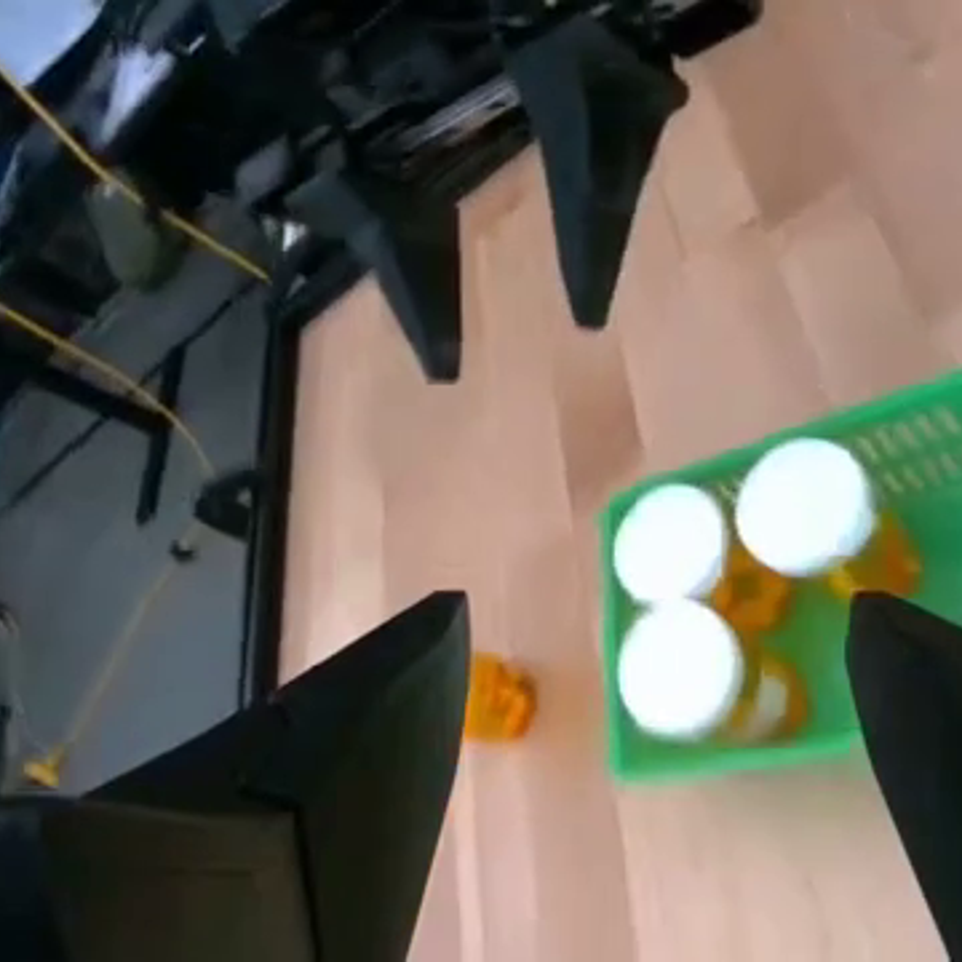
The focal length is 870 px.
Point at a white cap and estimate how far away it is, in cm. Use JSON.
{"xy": [803, 506], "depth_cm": 28.1}
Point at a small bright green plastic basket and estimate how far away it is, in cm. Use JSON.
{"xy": [928, 436], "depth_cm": 29.9}
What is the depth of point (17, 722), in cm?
277.3
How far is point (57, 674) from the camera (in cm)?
273.2
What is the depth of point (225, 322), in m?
2.98
